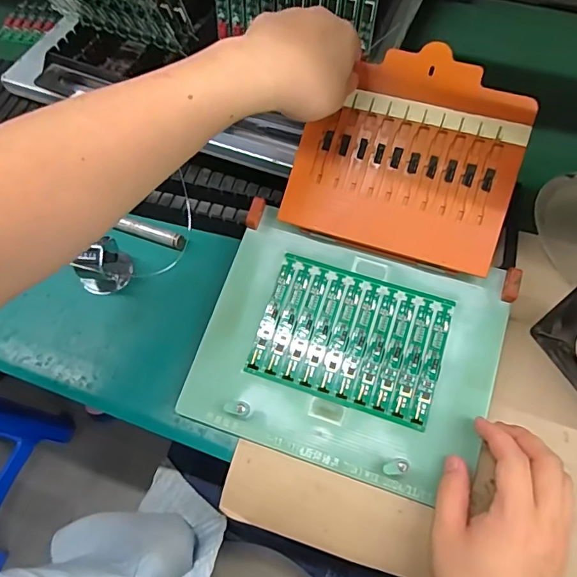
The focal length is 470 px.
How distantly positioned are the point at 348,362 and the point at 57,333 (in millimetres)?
287

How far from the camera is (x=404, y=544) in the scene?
0.38 meters

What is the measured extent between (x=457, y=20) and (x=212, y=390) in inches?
26.90

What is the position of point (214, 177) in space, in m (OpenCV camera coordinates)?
(-0.086, -0.128, 0.545)

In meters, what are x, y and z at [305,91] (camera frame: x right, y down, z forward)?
(0.012, -0.143, 0.343)

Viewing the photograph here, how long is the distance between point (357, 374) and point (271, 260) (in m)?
0.14

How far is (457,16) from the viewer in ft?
2.41

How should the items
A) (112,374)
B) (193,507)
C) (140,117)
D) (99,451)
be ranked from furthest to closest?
(99,451), (193,507), (112,374), (140,117)

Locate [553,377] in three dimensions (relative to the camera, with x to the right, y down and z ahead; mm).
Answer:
(249, 84, 444)

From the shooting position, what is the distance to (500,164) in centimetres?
42.1

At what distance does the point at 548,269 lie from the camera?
1.565 ft

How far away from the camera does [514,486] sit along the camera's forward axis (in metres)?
0.33

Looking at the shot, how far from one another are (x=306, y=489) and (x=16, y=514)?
99.1cm

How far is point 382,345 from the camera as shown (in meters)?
0.43

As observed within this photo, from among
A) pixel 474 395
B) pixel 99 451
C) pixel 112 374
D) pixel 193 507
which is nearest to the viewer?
pixel 474 395

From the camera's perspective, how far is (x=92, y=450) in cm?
110.0

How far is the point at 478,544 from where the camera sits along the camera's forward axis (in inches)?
12.68

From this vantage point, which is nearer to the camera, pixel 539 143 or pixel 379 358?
pixel 379 358

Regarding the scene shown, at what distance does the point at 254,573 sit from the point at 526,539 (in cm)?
20.7

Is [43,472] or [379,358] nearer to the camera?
[379,358]

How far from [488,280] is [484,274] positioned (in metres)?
0.02

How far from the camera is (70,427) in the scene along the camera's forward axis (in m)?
1.21

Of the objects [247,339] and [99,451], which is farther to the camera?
[99,451]
